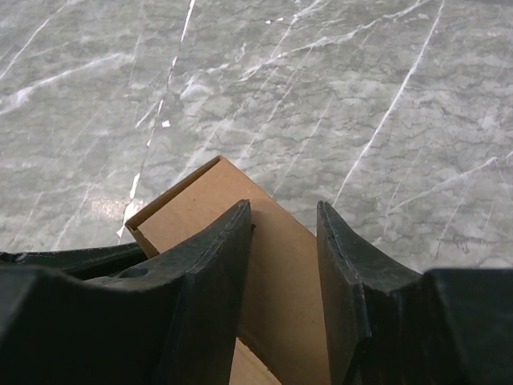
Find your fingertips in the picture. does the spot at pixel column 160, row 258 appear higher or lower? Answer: lower
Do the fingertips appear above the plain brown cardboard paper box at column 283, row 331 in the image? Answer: yes
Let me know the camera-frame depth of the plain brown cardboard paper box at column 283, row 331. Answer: about 133 millimeters
